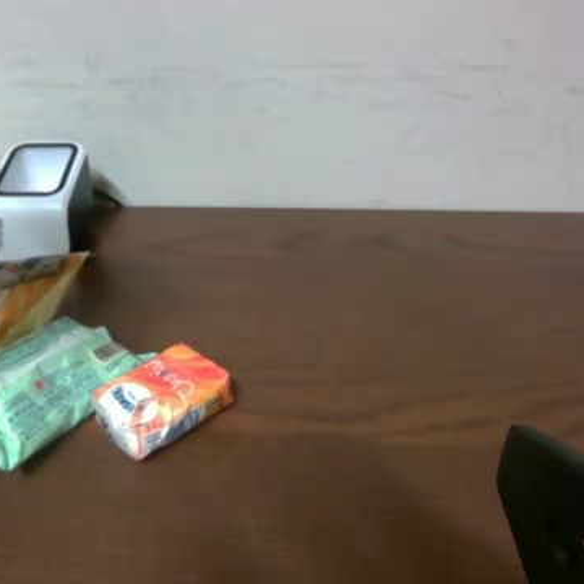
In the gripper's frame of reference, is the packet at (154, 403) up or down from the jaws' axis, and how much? 4.4 in down
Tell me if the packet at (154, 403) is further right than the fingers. no
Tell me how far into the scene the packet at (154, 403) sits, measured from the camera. 11.8 in
